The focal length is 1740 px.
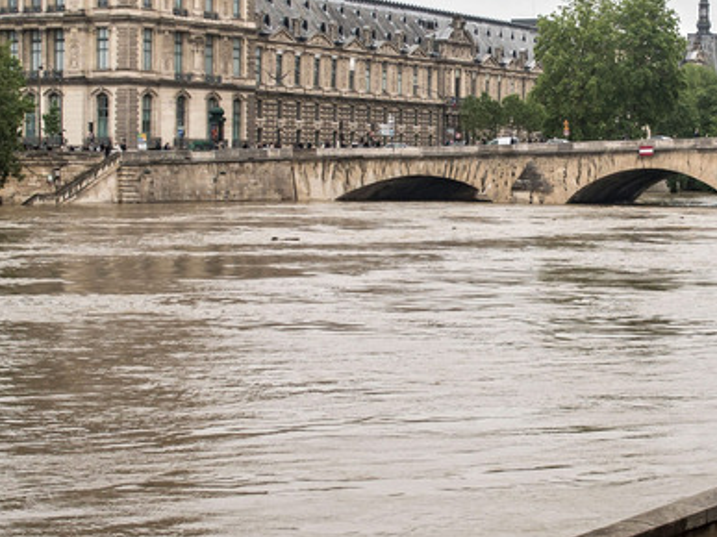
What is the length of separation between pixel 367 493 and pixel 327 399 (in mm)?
5276

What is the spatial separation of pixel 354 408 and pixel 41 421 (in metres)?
3.17

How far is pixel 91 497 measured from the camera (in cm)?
1406

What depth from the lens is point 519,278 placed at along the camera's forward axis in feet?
121

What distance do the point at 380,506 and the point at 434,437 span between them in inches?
124

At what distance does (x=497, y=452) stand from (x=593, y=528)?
328 centimetres

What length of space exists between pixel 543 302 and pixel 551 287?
336 centimetres

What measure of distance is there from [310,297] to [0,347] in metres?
8.78

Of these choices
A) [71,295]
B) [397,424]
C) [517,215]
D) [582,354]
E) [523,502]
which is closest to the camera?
[523,502]

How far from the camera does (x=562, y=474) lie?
48.4ft

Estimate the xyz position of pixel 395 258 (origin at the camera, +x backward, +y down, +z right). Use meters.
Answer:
(-43.36, -0.25, 0.92)

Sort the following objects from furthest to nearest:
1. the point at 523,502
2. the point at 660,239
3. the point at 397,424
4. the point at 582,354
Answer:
the point at 660,239 > the point at 582,354 > the point at 397,424 > the point at 523,502

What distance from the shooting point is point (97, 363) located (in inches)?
889

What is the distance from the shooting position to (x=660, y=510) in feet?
39.5

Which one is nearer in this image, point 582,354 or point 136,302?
point 582,354

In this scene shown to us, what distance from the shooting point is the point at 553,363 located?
22165 mm

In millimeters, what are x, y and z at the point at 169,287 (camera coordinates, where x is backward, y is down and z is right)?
(-34284, 369, -3627)

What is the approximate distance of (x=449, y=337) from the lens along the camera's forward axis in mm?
25242

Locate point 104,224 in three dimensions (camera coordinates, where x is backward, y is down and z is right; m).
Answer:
(-61.99, -1.53, -8.79)

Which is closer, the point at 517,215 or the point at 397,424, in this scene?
the point at 397,424

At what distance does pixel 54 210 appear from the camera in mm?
77146

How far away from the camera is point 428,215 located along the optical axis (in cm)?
7227

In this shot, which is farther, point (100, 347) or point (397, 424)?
point (100, 347)
